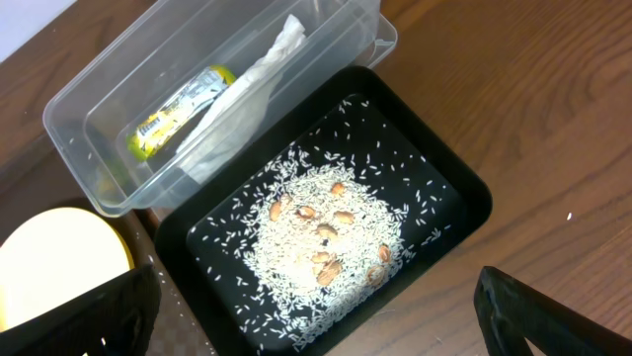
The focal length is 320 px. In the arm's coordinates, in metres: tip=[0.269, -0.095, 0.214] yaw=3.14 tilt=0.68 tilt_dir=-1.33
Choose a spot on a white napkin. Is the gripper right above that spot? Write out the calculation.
White napkin: at (227, 138)
Going straight down, the gripper lands at: (357, 264)
Error right in the picture ≈ -0.116 m
Error up in the picture ≈ 0.116 m
Picture right, in the arm's axes = (cos(yaw), sin(yaw)) = (cos(3.14), sin(3.14)) = (-1.000, 0.002)
Picture up, in the arm's axes = (-sin(yaw), cos(yaw)) = (-0.002, -1.000)
Move = error right * picture right + error up * picture up = -0.116 * (-1.000, 0.002) + 0.116 * (-0.002, -1.000) = (0.116, -0.116) m
Goal = tip + move = (0.269, -0.095) + (0.116, -0.116) = (0.385, -0.211) m
Length of the move = sqrt(0.116^2 + (-0.116)^2) = 0.164 m
Lined up (within 0.02 m)? 0.164 >= 0.02, so no
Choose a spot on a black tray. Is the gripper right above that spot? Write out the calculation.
Black tray: at (354, 108)
Going straight down, the gripper lands at: (357, 264)
Error right in the picture ≈ 0.001 m
Error up in the picture ≈ 0.158 m
Picture right, in the arm's axes = (cos(yaw), sin(yaw)) = (cos(3.14), sin(3.14)) = (-1.000, 0.002)
Picture up, in the arm's axes = (-sin(yaw), cos(yaw)) = (-0.002, -1.000)
Move = error right * picture right + error up * picture up = 0.001 * (-1.000, 0.002) + 0.158 * (-0.002, -1.000) = (-0.001, -0.158) m
Goal = tip + move = (0.269, -0.095) + (-0.001, -0.158) = (0.268, -0.253) m
Length of the move = sqrt((-0.001)^2 + (-0.158)^2) = 0.158 m
Lined up (within 0.02 m)? 0.158 >= 0.02, so no
